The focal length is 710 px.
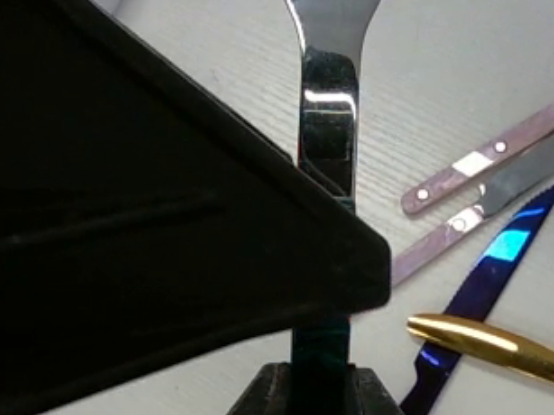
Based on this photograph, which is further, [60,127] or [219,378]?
[219,378]

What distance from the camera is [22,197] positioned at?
0.099m

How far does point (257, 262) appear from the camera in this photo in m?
0.114

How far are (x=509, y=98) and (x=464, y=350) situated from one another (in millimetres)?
134

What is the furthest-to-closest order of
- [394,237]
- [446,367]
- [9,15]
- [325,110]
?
[394,237], [446,367], [325,110], [9,15]

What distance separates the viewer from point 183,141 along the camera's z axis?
106 mm

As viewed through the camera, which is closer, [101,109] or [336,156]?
[101,109]

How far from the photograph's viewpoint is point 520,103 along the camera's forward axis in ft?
1.205

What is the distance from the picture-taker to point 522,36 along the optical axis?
377 mm

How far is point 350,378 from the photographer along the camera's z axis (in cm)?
12.8

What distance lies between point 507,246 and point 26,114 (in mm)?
293

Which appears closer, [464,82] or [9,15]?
[9,15]

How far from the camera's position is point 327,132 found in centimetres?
13.7

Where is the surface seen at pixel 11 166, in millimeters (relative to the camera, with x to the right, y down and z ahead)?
(-35, -5, 97)

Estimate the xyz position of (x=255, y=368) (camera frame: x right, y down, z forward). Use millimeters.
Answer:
(-11, 83, 362)

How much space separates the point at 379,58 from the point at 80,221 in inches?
12.34

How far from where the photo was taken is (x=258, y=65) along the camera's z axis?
0.409 meters

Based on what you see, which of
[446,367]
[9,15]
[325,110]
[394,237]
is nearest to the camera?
[9,15]

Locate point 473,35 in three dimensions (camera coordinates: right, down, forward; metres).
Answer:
(0.105, -0.091, 0.384)

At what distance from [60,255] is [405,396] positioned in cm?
26.9

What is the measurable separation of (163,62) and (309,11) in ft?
0.168

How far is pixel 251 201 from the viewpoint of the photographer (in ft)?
0.367
